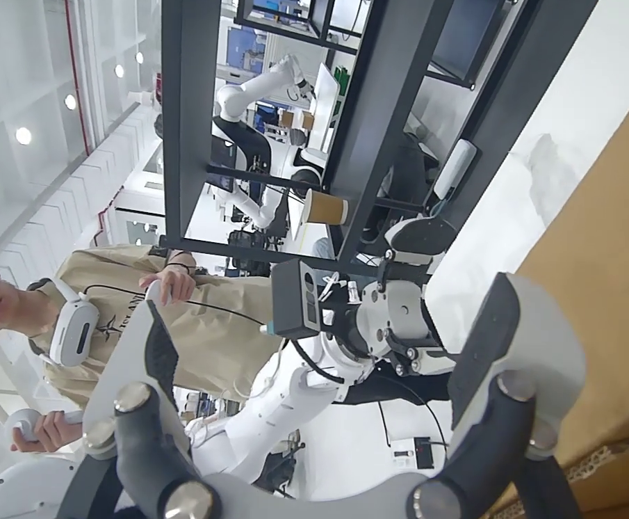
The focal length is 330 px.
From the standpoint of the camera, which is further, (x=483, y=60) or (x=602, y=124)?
(x=483, y=60)

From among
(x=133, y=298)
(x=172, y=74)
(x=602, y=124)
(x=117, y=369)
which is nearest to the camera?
(x=117, y=369)

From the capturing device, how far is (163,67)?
45.2 centimetres

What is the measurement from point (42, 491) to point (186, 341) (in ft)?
1.43

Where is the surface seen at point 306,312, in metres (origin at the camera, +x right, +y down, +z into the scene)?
(-0.009, 0.049, 0.282)

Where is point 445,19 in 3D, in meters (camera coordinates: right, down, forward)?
(0.180, -0.331, 0.447)

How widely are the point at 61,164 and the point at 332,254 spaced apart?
205.72 inches

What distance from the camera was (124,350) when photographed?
0.314 feet

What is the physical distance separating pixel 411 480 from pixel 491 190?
45.8 centimetres

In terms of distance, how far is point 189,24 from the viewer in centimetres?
45.8

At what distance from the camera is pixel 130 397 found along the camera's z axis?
0.08 metres

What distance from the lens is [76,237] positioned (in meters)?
4.37

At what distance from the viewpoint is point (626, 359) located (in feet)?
0.40

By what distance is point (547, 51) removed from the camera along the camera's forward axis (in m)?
0.66

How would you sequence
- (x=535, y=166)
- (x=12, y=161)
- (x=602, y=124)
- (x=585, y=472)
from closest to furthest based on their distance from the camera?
(x=585, y=472) → (x=602, y=124) → (x=535, y=166) → (x=12, y=161)

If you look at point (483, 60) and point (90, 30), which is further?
point (90, 30)

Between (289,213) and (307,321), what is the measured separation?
167.1cm

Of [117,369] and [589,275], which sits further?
[589,275]

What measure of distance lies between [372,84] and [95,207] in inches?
195.88

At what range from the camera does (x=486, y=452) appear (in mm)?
62

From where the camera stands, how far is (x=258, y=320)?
81.8 cm

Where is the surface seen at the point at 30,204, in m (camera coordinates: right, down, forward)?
(-3.448, -0.643, 4.078)
